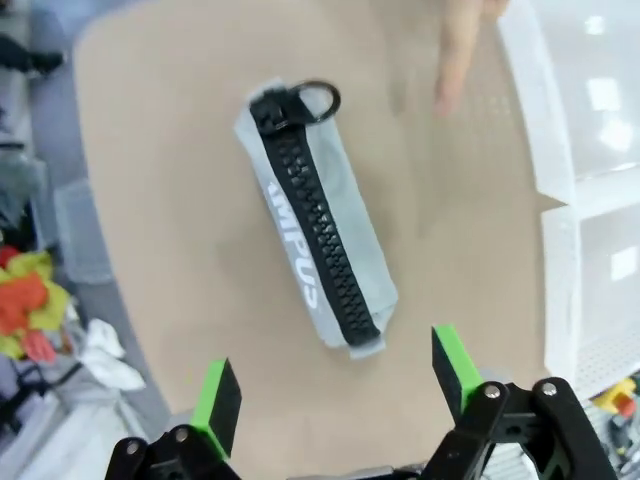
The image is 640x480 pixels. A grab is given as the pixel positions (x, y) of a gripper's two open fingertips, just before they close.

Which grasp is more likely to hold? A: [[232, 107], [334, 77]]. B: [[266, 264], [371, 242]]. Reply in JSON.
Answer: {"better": "B", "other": "slips"}

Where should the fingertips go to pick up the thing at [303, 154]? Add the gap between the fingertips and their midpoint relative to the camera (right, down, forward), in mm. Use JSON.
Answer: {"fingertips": [[264, 245], [352, 210]], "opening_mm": 68, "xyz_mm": [-10, -12, 259]}

